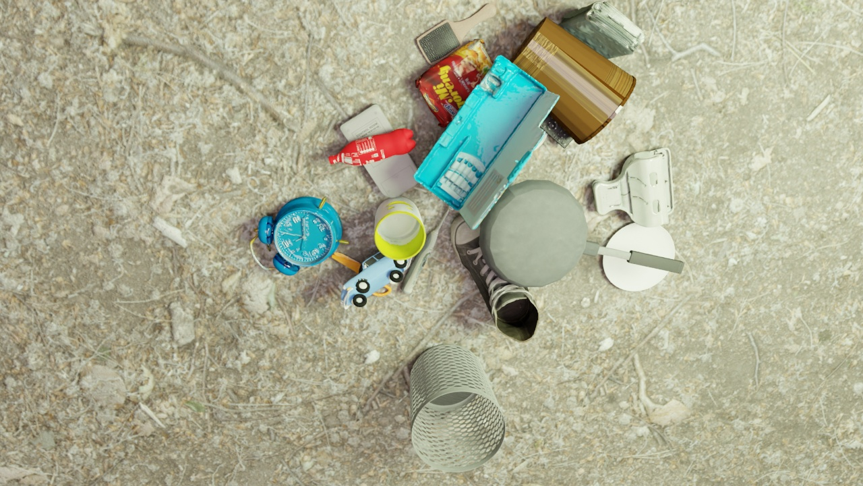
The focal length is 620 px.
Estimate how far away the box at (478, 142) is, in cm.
92.6
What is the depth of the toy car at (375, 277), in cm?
105.1
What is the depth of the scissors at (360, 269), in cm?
110.0
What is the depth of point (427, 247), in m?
1.081
